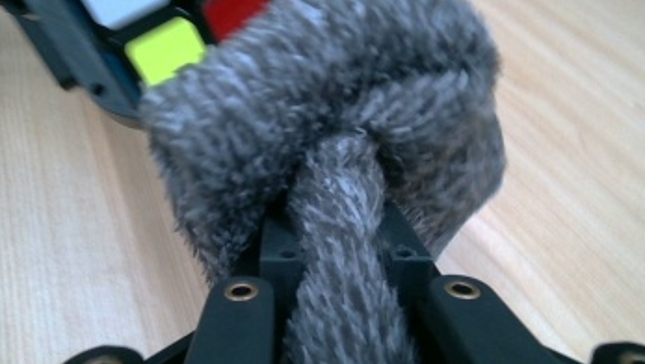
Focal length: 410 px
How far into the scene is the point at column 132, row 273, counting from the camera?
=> 16.7 centimeters.
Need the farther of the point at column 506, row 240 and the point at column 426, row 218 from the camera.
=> The more distant is the point at column 506, row 240.
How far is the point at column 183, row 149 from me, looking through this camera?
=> Approximately 7.8 centimeters.
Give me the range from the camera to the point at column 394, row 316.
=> Close to 7.0 centimeters.
